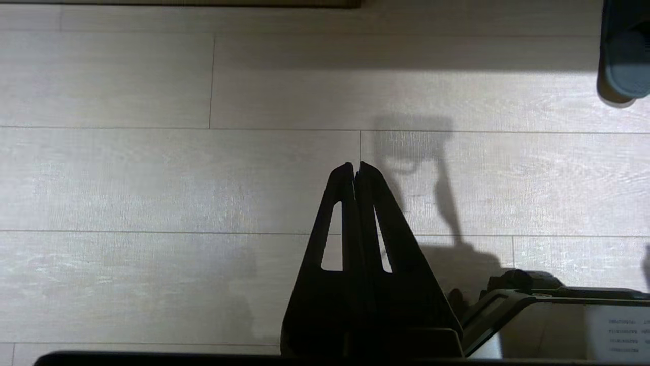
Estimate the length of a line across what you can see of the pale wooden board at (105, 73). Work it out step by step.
Physical size ≈ 18.8 cm
Endpoints: (105, 126), (106, 33)
Apparent size = sqrt((106 - 105)^2 + (126 - 33)^2) = 93 px
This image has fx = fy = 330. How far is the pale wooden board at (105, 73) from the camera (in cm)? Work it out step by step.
Depth = focal length * physical size / apparent size = 330 * 18.8 / 93 = 66.7 cm
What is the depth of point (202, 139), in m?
0.625
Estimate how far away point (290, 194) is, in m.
0.613
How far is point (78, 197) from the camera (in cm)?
61.5
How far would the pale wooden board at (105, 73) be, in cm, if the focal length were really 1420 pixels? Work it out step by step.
Depth = focal length * physical size / apparent size = 1420 * 18.8 / 93 = 287.1 cm
